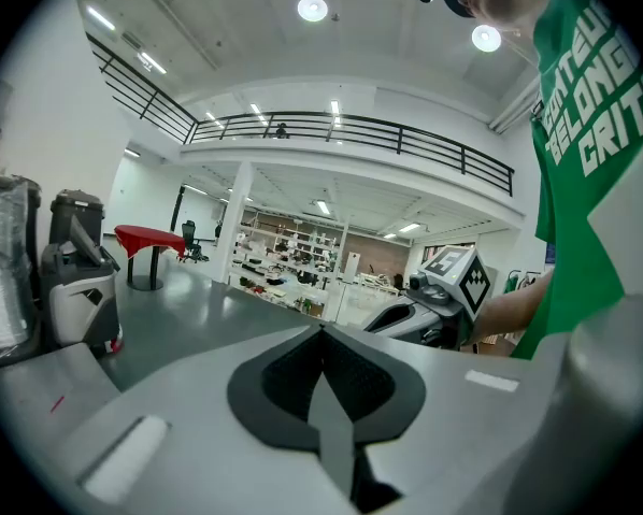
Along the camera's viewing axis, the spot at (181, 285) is 2.12 m out.
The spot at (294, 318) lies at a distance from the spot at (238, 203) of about 2.20 m.
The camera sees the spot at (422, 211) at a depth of 3.70 m.
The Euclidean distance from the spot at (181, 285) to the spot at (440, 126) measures 5.74 m.
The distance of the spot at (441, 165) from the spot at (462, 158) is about 0.53 m.
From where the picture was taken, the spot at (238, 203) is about 2.66 m away.
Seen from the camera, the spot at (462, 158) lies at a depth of 2.16 m.
